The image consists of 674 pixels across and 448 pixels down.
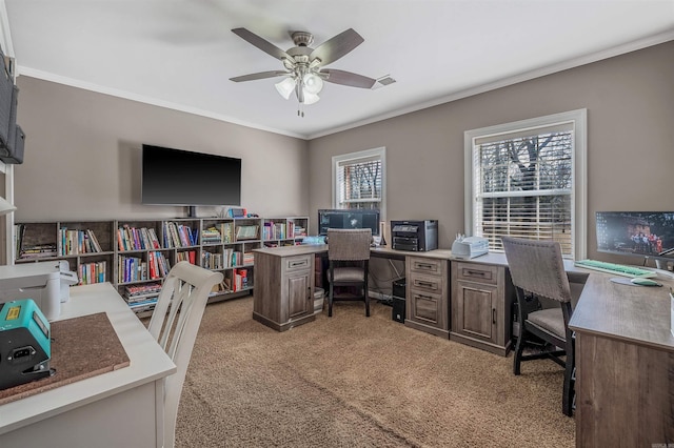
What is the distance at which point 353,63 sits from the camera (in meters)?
2.73

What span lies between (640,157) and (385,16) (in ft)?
7.44

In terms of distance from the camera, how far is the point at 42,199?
9.65ft

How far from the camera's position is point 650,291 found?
1692mm

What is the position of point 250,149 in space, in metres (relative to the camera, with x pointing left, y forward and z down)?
(1.29, 4.50, -1.10)

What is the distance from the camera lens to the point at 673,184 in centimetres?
226

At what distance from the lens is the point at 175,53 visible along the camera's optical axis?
2.52 meters

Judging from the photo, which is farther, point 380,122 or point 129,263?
point 380,122

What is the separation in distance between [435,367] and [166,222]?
323 centimetres

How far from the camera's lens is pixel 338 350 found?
2604 millimetres

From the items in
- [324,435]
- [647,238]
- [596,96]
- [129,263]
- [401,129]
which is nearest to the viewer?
[324,435]

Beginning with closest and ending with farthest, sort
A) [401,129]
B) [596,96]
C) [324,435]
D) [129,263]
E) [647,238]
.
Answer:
[324,435], [647,238], [596,96], [129,263], [401,129]

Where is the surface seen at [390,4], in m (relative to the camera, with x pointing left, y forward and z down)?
(-0.35, 1.96, -1.43)

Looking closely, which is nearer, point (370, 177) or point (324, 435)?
point (324, 435)

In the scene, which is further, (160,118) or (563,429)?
(160,118)

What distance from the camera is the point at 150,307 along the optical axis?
3404mm

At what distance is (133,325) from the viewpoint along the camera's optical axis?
121 cm

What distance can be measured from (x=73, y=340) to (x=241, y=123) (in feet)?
12.5

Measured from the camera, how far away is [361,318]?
11.2 ft

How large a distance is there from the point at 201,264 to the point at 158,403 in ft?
10.3

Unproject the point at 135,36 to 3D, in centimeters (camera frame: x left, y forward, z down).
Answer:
(152, 228, -141)

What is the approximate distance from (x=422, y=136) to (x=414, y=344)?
243 cm

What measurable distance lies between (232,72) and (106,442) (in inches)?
115
